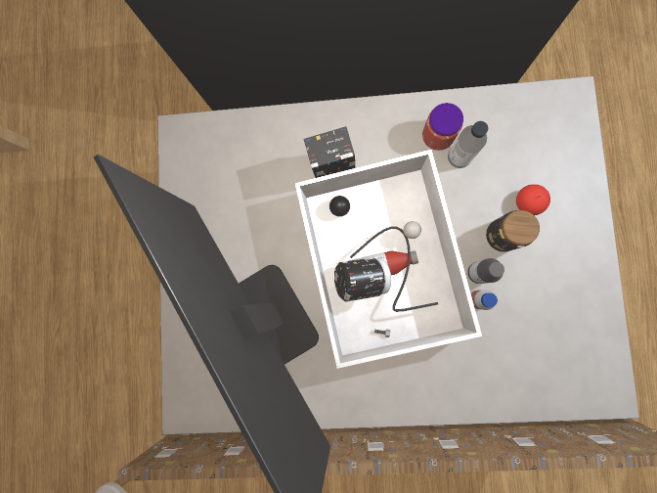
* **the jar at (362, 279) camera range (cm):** 87.9
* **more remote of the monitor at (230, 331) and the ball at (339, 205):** ball
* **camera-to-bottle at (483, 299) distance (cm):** 91.2
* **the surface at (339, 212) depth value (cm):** 100.7
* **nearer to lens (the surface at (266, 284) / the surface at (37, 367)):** surface at (266, 284)
